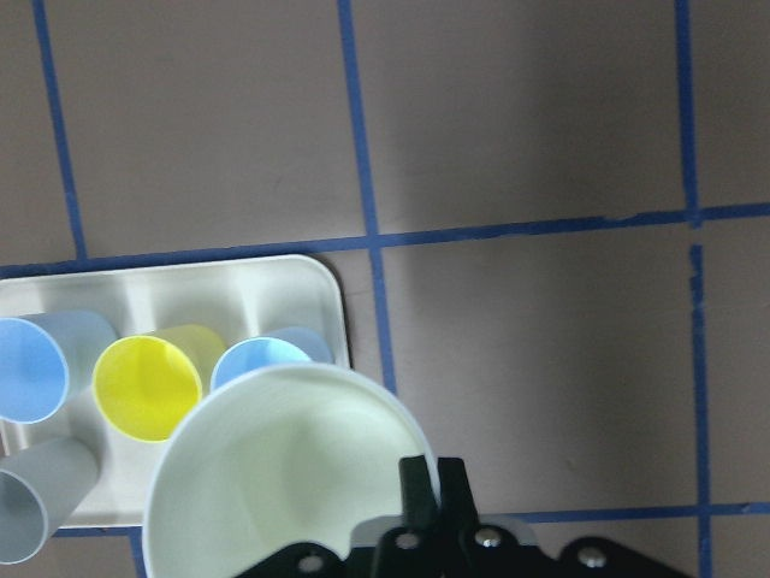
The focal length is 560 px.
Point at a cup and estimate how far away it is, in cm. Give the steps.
Location: (41, 382)
Edges: (58, 312), (58, 408)
Apparent size = 408 − 312 = 96 px
Real size ≈ 7.1 cm
Depth = focal length × real size / apparent size = 560 × 7.1 / 96 = 41.4 cm
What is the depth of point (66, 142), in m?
0.44
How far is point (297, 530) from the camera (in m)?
0.20
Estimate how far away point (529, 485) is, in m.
0.46
